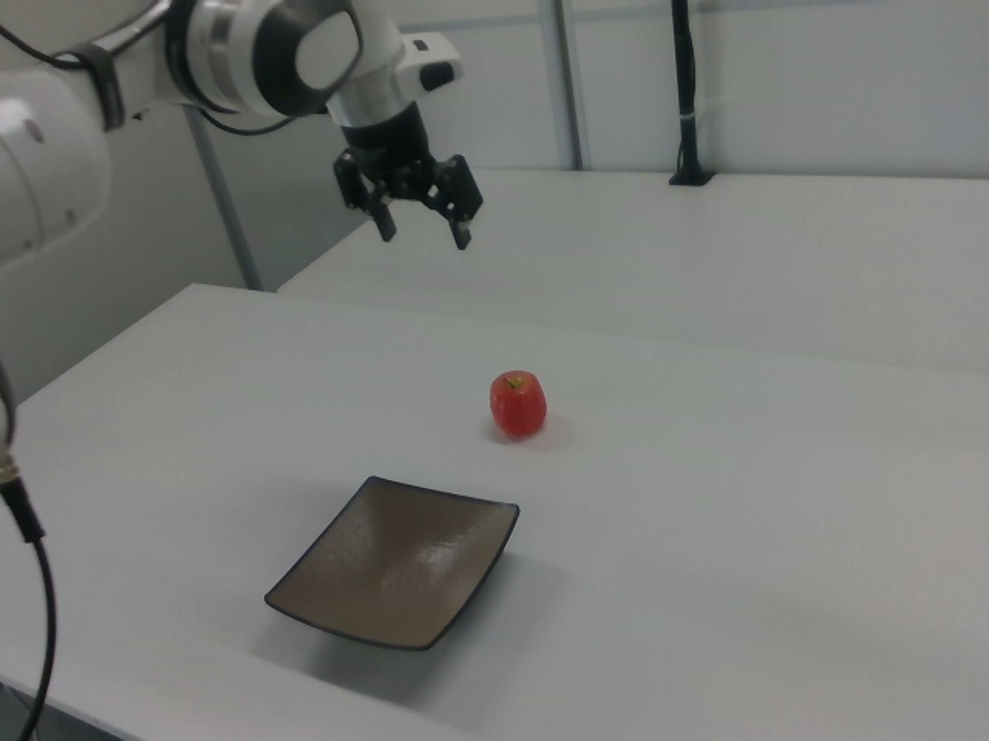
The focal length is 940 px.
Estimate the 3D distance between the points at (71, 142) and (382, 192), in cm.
39.4
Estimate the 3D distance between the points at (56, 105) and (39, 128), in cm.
2.3
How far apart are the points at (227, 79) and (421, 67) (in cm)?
18.1
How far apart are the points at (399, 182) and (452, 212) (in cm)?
5.9
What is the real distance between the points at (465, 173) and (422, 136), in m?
0.054
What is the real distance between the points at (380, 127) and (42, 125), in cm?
34.9
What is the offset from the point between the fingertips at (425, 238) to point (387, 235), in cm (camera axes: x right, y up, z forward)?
-4.2, 0.5, 1.1
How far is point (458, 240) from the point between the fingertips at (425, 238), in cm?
5.1
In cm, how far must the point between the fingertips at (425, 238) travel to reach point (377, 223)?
5.3
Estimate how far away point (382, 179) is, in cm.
92.2
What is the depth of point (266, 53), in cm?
70.6
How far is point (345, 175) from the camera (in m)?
0.949
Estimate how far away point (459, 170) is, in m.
0.899
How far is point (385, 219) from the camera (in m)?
0.998
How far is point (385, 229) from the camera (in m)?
1.000
